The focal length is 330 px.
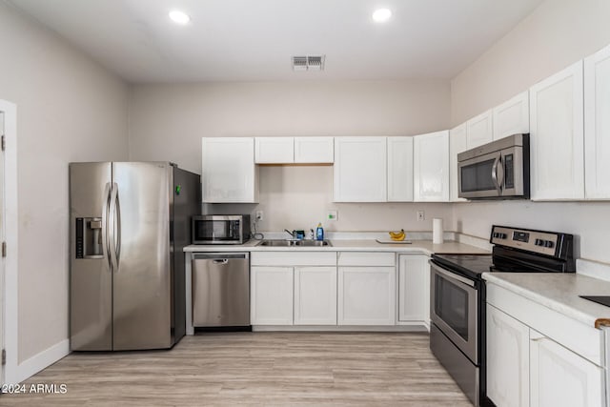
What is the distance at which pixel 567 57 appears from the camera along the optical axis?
2.18 m

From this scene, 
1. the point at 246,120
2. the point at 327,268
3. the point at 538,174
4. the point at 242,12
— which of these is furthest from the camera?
the point at 246,120

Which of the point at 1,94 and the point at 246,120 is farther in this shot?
the point at 246,120

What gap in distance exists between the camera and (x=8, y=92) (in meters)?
2.36

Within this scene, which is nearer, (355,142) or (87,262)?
(87,262)

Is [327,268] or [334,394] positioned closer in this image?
[334,394]

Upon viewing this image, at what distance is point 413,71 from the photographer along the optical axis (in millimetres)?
3648

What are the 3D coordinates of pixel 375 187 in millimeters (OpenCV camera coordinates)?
(770, -178, 3602)

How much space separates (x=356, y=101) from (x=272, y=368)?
301 centimetres

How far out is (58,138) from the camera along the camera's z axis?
9.25 ft

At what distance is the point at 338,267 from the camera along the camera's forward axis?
11.0 feet

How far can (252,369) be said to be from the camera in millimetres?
2656

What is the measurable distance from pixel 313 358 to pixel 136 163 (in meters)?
2.32

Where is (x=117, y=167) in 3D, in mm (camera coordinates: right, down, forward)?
(-1655, -320, 2896)

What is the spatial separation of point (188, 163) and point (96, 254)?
1501 millimetres

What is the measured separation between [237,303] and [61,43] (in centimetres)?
286

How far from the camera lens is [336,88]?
3941mm

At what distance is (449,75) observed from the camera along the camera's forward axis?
3785 mm

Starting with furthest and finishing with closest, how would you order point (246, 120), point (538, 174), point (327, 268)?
point (246, 120) > point (327, 268) > point (538, 174)

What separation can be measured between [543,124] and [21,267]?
367 cm

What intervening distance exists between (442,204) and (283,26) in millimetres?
2666

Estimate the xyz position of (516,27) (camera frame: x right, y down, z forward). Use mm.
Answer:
(1747, -1459, 2713)

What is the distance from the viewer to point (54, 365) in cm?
272
